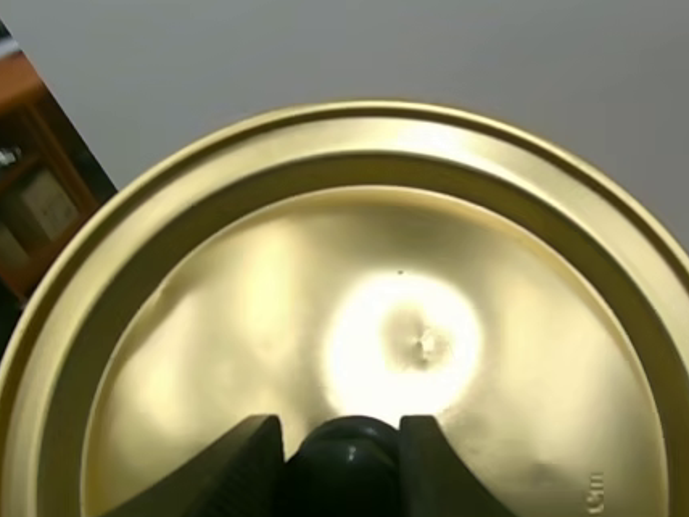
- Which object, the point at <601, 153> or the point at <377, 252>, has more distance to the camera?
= point at <601, 153>
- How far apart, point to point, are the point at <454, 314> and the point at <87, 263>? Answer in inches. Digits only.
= 3.7
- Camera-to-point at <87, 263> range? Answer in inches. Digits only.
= 6.6
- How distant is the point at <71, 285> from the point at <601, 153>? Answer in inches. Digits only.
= 12.4
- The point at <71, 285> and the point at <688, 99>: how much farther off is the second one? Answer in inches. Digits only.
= 6.6
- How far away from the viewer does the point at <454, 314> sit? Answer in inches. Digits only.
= 6.2
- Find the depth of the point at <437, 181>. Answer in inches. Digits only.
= 6.4
